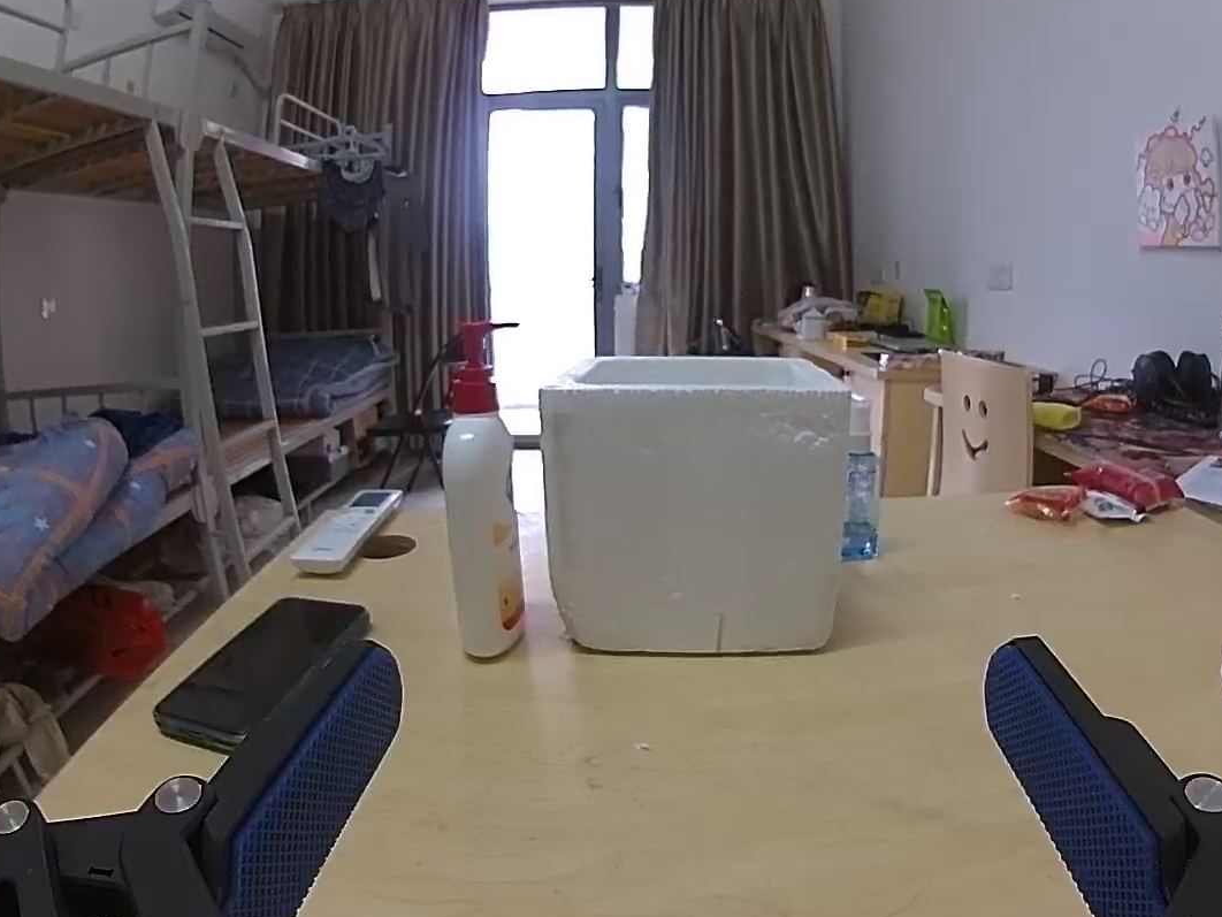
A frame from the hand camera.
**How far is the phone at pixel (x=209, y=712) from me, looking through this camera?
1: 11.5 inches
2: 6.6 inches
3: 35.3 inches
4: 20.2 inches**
1

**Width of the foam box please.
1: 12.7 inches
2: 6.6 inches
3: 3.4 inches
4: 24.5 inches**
2

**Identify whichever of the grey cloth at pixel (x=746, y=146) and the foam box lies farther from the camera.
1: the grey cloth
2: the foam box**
1

